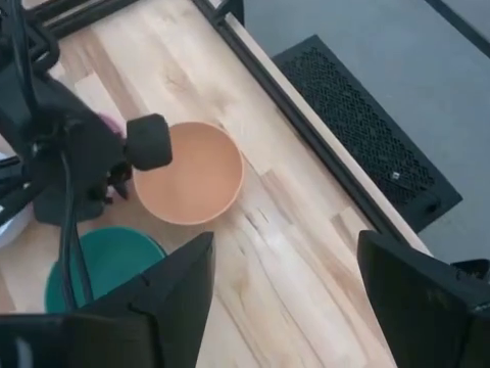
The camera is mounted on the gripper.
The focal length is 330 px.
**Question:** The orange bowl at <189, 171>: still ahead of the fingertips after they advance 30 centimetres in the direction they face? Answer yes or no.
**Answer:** Yes.

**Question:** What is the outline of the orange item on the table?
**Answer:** It is round.

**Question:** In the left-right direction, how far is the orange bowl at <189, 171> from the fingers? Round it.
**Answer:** 11 centimetres left.

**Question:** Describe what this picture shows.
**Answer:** A wooden tabletop with a dark edge is seen from above, with round orange and green dishes on it, black robot parts with cables at the left, and dark gripper fingers at the bottom.

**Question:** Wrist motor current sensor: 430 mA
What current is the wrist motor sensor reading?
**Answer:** The wrist motor current sensor reads 430 mA.

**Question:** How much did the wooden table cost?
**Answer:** I can't tell the table's price from a photo.

